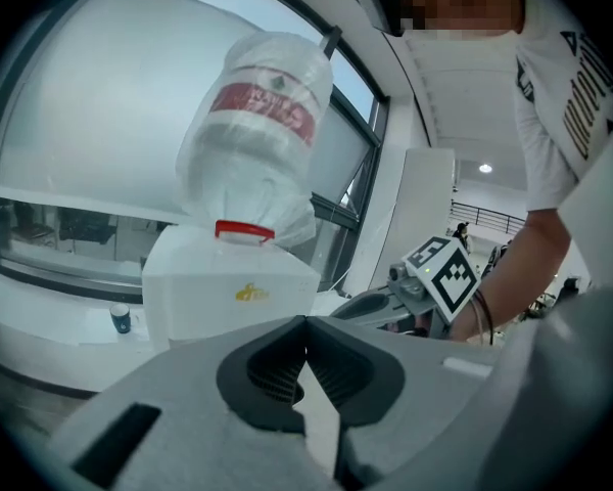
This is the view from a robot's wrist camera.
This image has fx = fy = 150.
Query: Point to an upturned bottle. (Use null if it's out of view.)
Result: <258, 127>
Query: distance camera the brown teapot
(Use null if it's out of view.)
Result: null
Query: Please compute the straight-line distance between pixel <407, 202> and pixel <175, 209>.
Result: 156.4 cm.
